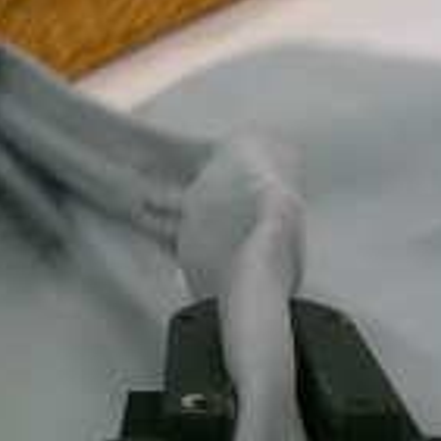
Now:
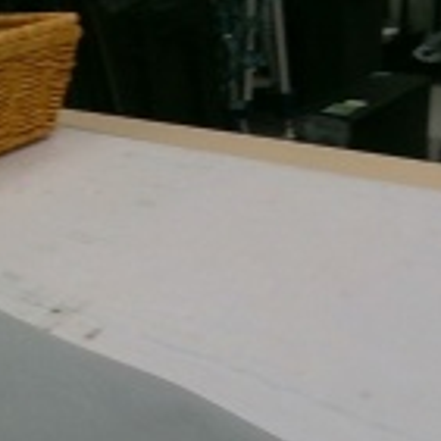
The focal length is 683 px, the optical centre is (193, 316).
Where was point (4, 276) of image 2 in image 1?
[348, 47]
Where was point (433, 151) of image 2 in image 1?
out of view
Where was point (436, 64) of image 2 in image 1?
out of view
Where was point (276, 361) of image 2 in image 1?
out of view
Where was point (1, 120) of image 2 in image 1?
out of view
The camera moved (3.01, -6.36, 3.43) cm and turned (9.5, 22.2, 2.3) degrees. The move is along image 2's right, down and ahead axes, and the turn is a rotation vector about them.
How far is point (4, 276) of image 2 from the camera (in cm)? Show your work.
In image 1: (348, 47)
Lens distortion: small
With the camera's turn undone = (348, 47) rotated by (-9.5, -22.2, -2.3) degrees = (70, 173)
Disparity in y = 173 - 276 = -103 px
Pixels from centre = 173 - 316 = -143 px
Depth = (focal length · move down - pixels from centre · move ahead) / disparity = (683 · (-6.36) - (-143) · 3.43) / (-103) = (-4343.88 - (-490.49)) / (-103) = -3853.39 / (-103) = 37.4 cm
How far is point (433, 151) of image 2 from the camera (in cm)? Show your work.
In image 1: out of view, so can't triangulate
Estimated depth ≈ 190.6 cm
